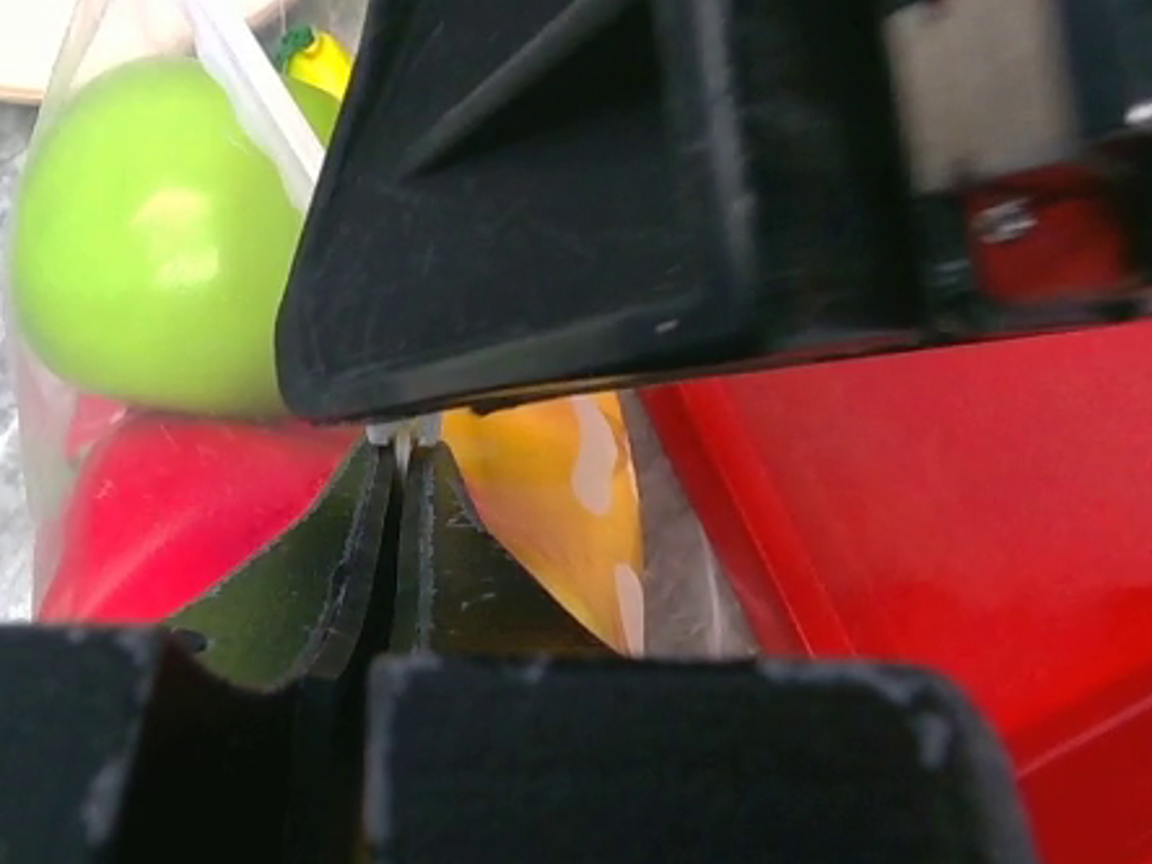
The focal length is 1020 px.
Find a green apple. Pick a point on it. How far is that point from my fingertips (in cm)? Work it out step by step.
Where the fingertips would meet: at (409, 459), depth: about 14.9 cm
Green apple: at (156, 221), depth: about 18.0 cm
Forward = object depth - fingertip depth = 18.0 - 14.9 = 3.1 cm
Right of the fingertips: about -4.6 cm
Down from the fingertips: about -3.8 cm
Distance = sqrt(forward^2 + right^2 + down^2) = sqrt(3.1^2 + (-4.6)^2 + (-3.8)^2) = 6.7 cm
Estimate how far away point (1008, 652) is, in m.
0.35
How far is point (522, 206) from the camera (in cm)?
8.8
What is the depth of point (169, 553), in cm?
18.3
